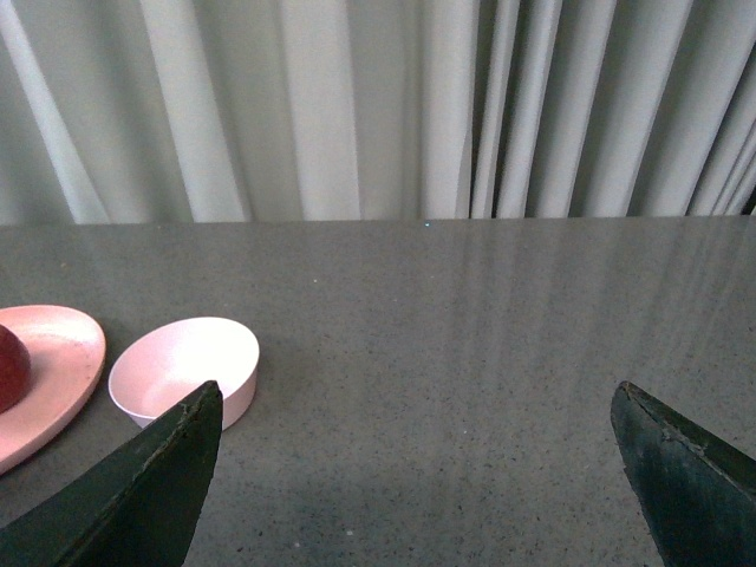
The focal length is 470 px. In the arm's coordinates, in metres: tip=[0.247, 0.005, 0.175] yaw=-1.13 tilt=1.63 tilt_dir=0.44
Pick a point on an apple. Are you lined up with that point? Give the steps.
Apple: pixel (14, 354)
Where the gripper would land if it went straight down: below the picture
Error right in the picture ~ -0.327 m
Error up in the picture ~ 0.249 m
Picture right, in the arm's axes = (cos(yaw), sin(yaw)) = (cos(-1.13), sin(-1.13)) = (0.427, -0.904)
Picture up, in the arm's axes = (-sin(yaw), cos(yaw)) = (0.904, 0.427)
Move = error right * picture right + error up * picture up = -0.327 * (0.427, -0.904) + 0.249 * (0.904, 0.427) = (0.085, 0.402) m
Goal = tip + move = (0.247, 0.005) + (0.085, 0.402) = (0.332, 0.407) m
Distance to move = sqrt(0.085**2 + 0.402**2) = 0.411 m
Lined up (within 0.02 m)? 0.411 >= 0.02, so no
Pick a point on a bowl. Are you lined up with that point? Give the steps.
Bowl: pixel (187, 353)
Where the gripper would land if it went straight down: below the picture
Error right in the picture ~ -0.196 m
Error up in the picture ~ 0.286 m
Picture right, in the arm's axes = (cos(yaw), sin(yaw)) = (cos(-1.13), sin(-1.13)) = (0.427, -0.904)
Picture up, in the arm's axes = (-sin(yaw), cos(yaw)) = (0.904, 0.427)
Move = error right * picture right + error up * picture up = -0.196 * (0.427, -0.904) + 0.286 * (0.904, 0.427) = (0.175, 0.299) m
Goal = tip + move = (0.247, 0.005) + (0.175, 0.299) = (0.422, 0.304) m
Distance to move = sqrt(0.175**2 + 0.299**2) = 0.346 m
Lined up (within 0.02 m)? 0.346 >= 0.02, so no
